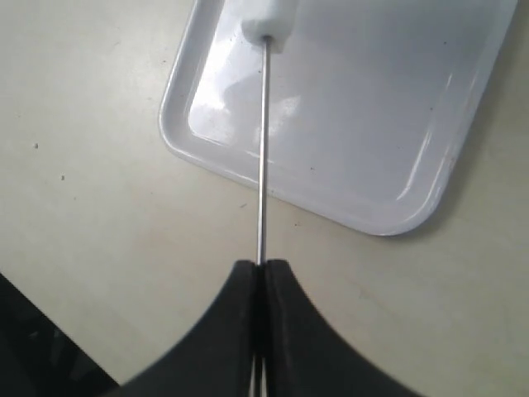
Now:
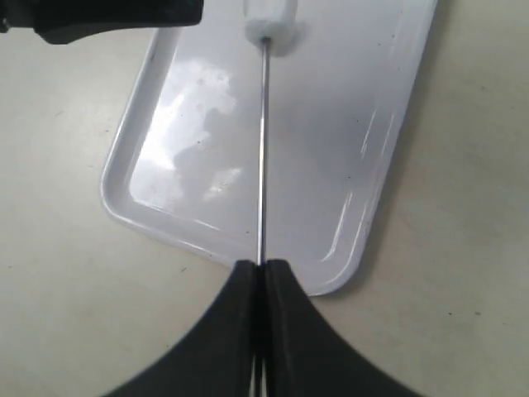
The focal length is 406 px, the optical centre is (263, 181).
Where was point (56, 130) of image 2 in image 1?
[114, 62]
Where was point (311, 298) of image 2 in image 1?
[381, 238]
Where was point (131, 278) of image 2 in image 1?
[192, 212]
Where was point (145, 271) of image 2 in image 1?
[205, 206]
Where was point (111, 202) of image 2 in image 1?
[170, 135]
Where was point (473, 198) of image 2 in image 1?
out of view
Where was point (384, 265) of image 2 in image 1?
[469, 205]
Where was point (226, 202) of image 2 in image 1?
[289, 136]
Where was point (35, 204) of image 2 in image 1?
[96, 138]
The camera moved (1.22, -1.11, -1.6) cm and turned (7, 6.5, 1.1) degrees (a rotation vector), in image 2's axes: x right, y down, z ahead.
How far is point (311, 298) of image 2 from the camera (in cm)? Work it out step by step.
Match in image 1: (381, 238)
Lens distortion: small
With the camera's turn undone = (381, 238) rotated by (-7, -6.5, -1.1) degrees = (336, 286)
Shift in x = 336 − 311 = 25 px
Pixels from centre = 336 − 263 = 73 px
Depth = (focal length × move right − pixels from centre × move ahead) ÷ shift = (406 × 1.22 − 73 × (-1.6)) ÷ 25 = (495.32 − (-116.8)) ÷ 25 = 612.12 ÷ 25 = 24.5 cm
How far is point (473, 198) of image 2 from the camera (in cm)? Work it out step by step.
Match in image 1: out of view, so can't triangulate
Depth by eye ≈ 22.7 cm
